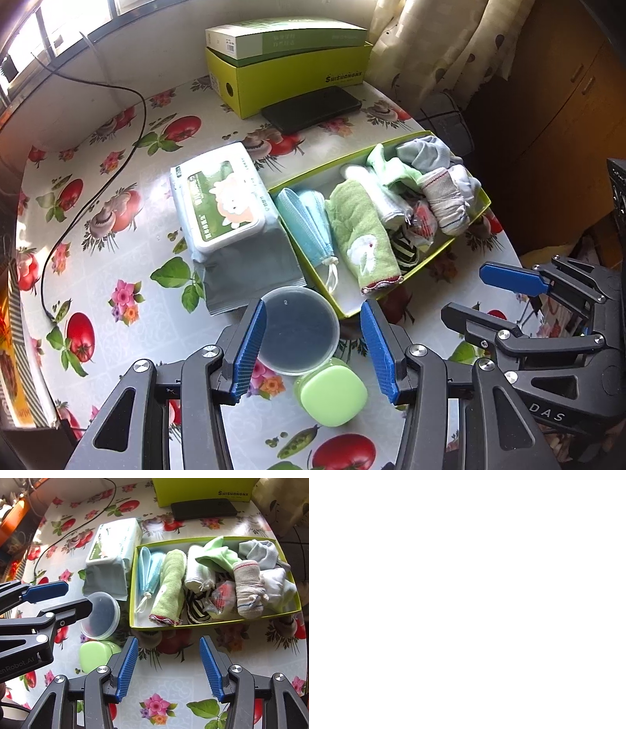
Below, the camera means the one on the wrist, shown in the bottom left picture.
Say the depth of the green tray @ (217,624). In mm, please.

About 193 millimeters.

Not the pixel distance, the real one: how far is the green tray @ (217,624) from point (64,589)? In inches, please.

About 8.0 inches.

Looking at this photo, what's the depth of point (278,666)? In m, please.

About 0.171 meters.

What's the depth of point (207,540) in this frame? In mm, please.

About 246 millimeters.

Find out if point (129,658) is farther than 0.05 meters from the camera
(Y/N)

Y.

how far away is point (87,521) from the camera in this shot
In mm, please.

About 411 millimeters.

